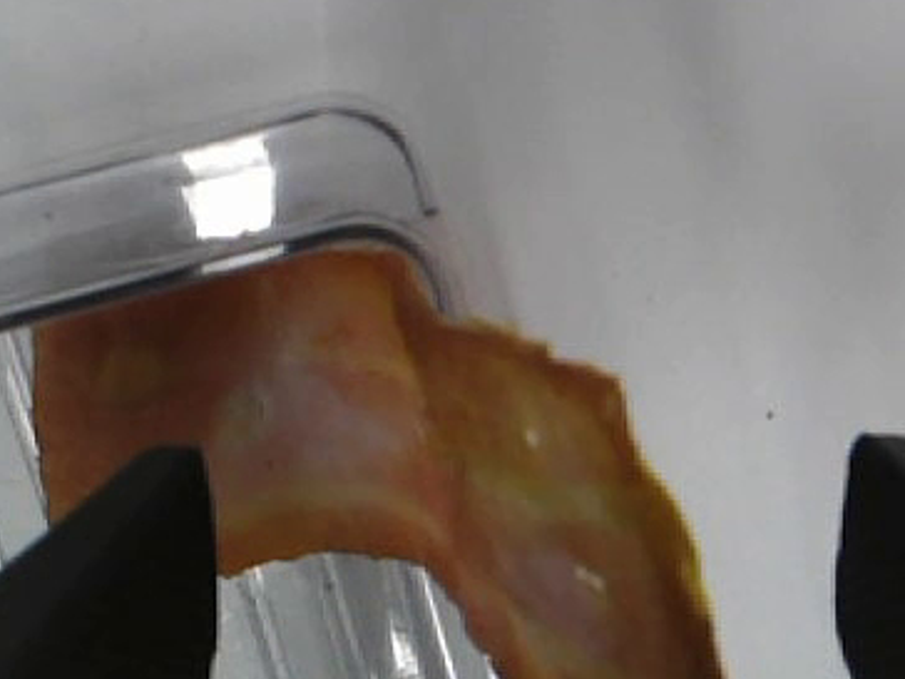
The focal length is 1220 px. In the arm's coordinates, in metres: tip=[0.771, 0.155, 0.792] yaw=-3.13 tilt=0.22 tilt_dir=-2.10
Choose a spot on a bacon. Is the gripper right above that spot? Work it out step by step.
Bacon: pixel (369, 424)
Spot straight below the gripper: (521, 529)
Error right in the image ≈ -0.014 m
Error up in the image ≈ -0.007 m (as if seen from straight overhead; perspective puts the point's pixel above the landing spot)
Image right, in the arm's axes = (cos(yaw), sin(yaw)) = (cos(-3.13), sin(-3.13)) = (-1.000, -0.012)
Image up, in the arm's axes = (-sin(yaw), cos(yaw)) = (0.012, -1.000)
Move = error right × image right + error up × image up = -0.014 × (-1.000, -0.012) + (-0.007) × (0.012, -1.000) = (0.014, 0.007) m
Goal = tip + move = (0.771, 0.155) + (0.014, 0.007) = (0.785, 0.162) m
Length of the move = √(0.014² + 0.007²) = 0.016 m
Lined up (within 0.02 m)? 0.016 < 0.02, so yes
